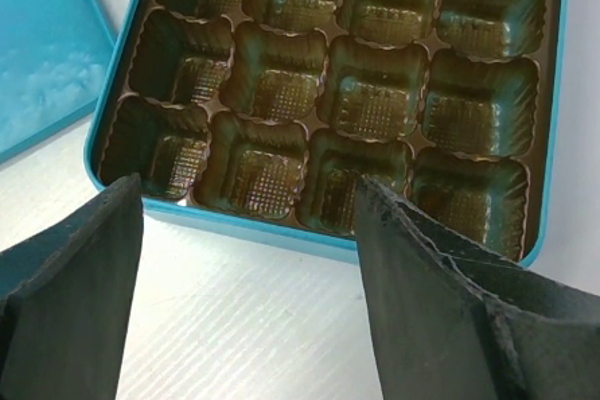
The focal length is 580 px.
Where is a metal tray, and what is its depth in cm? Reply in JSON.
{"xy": [324, 66], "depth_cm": 27.1}
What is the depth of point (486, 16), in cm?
28.3
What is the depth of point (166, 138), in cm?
27.8
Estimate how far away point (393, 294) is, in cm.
10.8
